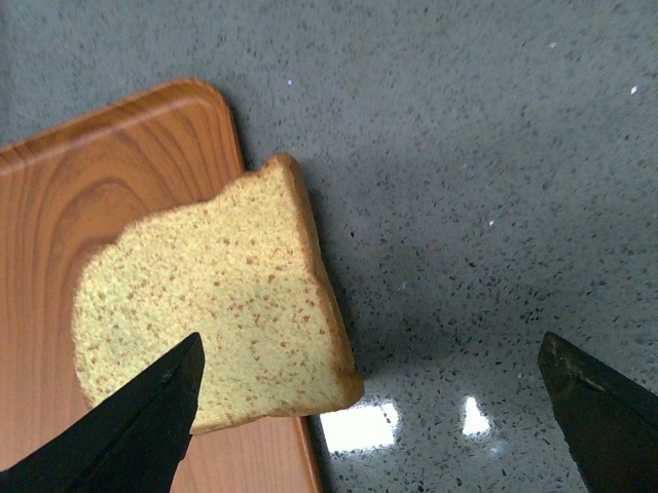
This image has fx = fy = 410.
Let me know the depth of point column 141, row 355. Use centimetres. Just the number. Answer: 19.5
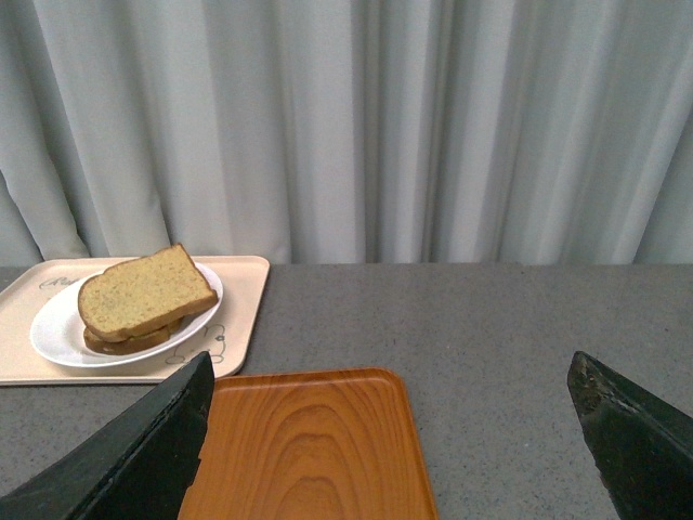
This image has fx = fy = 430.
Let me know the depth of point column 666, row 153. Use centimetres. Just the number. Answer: 60.1
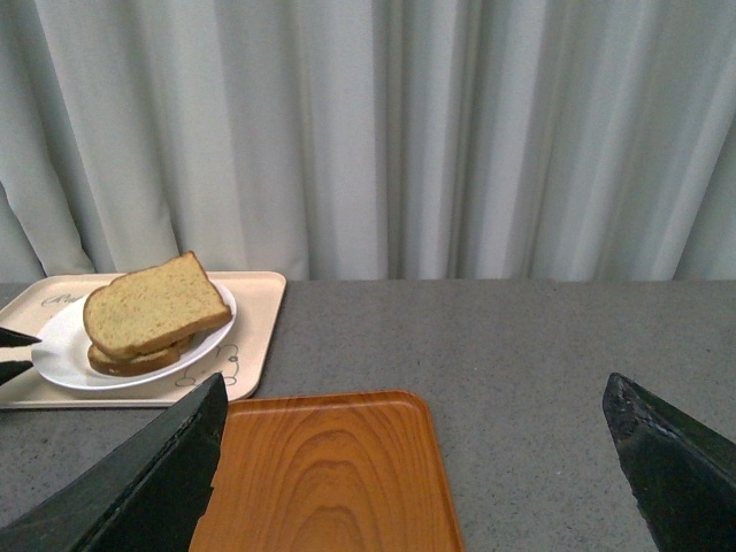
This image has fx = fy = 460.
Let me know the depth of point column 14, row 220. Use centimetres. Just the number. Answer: 64.5
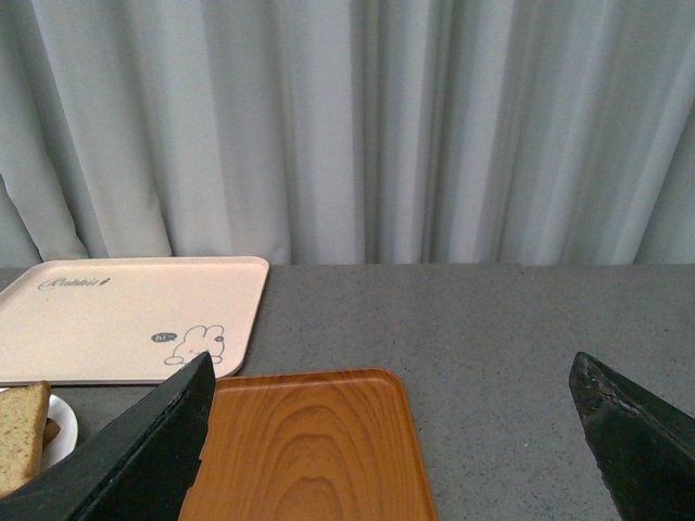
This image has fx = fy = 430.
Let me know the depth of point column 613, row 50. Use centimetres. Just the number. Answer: 55.3
